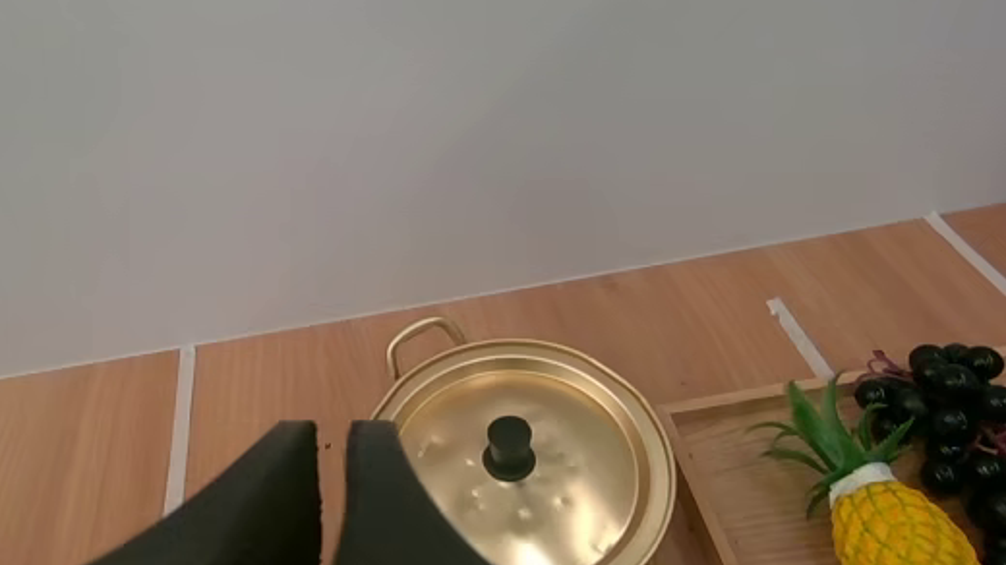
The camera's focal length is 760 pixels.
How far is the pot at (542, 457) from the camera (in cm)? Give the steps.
True size ≈ 18.3 cm
Edges: (387, 358), (660, 541)
Size in pixels = sqrt((660 - 387)^2 + (541 - 358)^2) = 329 px
Distance from the camera = focal length * true size / size in pixels = 760 * 18.3 / 329 = 42.3 cm
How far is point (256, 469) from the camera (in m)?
0.099
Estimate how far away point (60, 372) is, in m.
0.594
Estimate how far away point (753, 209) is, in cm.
58.5
